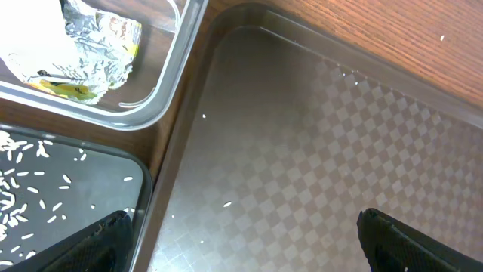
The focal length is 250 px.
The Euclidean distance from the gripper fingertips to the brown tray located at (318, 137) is 16.3 cm.
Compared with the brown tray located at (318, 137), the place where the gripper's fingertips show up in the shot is lower.
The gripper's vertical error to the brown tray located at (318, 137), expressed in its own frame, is 3.3 cm down.
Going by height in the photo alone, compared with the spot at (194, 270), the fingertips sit higher.
